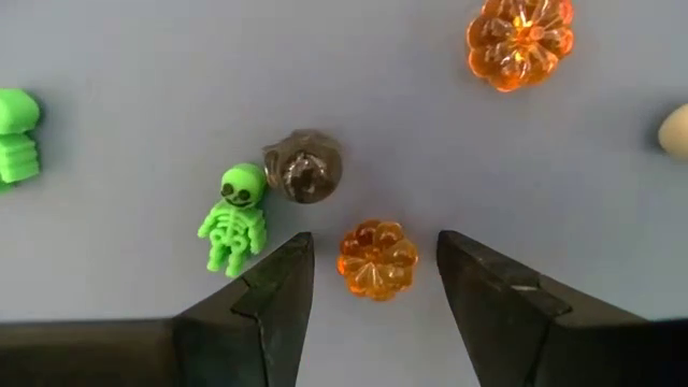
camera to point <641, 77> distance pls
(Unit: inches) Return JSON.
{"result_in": 3.5}
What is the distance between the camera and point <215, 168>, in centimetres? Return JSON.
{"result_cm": 10.5}
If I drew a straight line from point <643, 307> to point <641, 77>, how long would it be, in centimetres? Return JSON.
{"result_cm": 7.0}
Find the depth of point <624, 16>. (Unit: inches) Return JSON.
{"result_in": 3.3}
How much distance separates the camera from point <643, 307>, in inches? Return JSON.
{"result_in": 4.3}
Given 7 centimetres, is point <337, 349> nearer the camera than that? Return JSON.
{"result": false}
